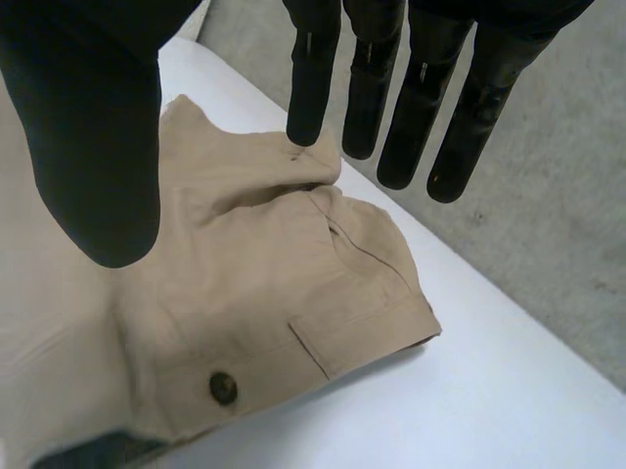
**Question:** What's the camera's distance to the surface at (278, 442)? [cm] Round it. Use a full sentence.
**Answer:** The depth of the surface at (278, 442) is 23 cm.

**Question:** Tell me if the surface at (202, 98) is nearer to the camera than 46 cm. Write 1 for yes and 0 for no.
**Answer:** 0

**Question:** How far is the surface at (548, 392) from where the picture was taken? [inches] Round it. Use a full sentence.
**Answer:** In camera coordinates, the surface at (548, 392) has a depth of 18 in.

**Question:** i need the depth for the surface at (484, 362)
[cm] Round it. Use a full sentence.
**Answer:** Measured from the camera, the surface at (484, 362) is 43 cm away.

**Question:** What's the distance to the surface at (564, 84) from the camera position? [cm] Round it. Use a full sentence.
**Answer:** The surface at (564, 84) lies at roughly 57 cm from the camera.

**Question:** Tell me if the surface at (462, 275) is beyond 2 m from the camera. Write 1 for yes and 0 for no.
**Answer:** 0

